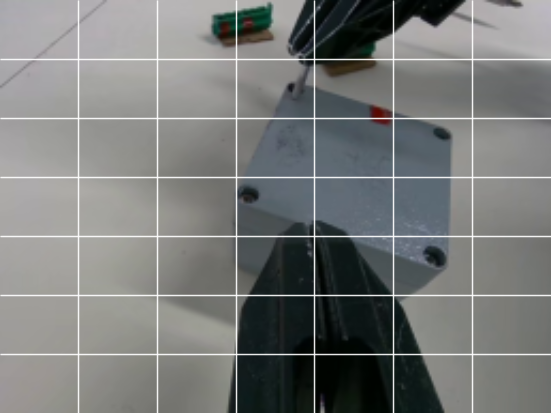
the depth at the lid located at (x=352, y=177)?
119 millimeters
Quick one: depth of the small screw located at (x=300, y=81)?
136 millimeters
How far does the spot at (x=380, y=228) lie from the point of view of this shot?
108 millimeters
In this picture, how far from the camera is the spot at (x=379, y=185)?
119 millimeters
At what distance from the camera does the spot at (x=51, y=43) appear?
219 millimeters
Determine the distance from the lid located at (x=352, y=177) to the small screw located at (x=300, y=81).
46 millimeters
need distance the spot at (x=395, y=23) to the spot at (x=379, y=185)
62 millimeters
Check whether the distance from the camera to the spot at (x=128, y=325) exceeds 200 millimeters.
nope
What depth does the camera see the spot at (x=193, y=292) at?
135 millimeters
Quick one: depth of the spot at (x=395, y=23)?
126 millimeters
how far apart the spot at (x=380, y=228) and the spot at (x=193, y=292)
76 millimeters
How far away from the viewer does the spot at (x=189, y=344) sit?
123 millimeters
